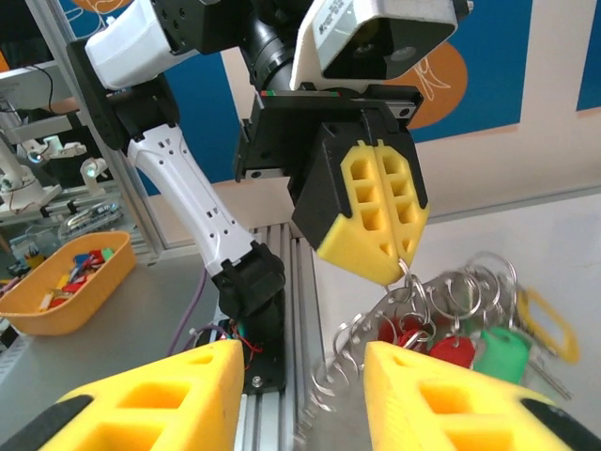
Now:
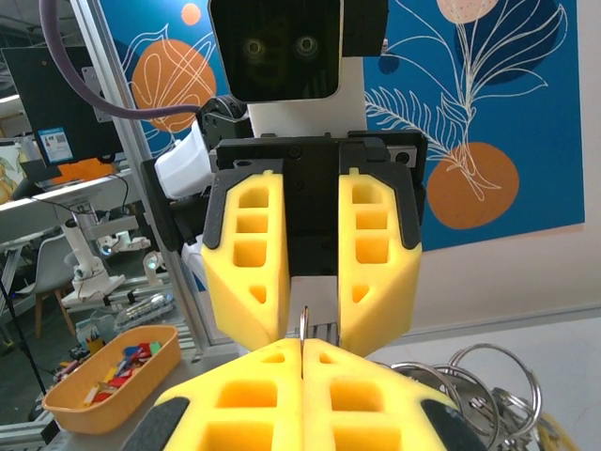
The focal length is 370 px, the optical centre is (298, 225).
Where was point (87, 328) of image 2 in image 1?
[24, 244]
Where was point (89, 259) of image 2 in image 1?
[16, 168]
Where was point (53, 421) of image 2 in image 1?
[10, 327]
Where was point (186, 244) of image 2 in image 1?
[133, 141]
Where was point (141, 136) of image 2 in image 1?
[61, 16]
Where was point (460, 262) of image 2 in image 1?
hidden
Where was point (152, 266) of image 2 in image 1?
[91, 174]
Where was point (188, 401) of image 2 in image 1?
on the gripper
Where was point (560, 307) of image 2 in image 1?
[488, 203]
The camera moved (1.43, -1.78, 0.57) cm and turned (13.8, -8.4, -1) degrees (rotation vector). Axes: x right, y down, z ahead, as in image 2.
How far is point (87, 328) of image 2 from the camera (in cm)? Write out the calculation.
Match in image 1: (24, 244)
Lens distortion: small
Without the rotation = (24, 244) rotated by (-13.8, 8.4, 1) degrees = (91, 326)
Shift in x = 91 - 87 = 4 px, too small to triangulate
Depth ≈ 277.2 cm
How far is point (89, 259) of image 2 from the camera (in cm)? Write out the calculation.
Match in image 1: (16, 168)
Lens distortion: small
Without the rotation = (16, 168) rotated by (-13.8, 8.4, 1) degrees = (96, 255)
Shift in x = 96 - 89 = 7 px, too small to triangulate
Depth ≈ 123.3 cm
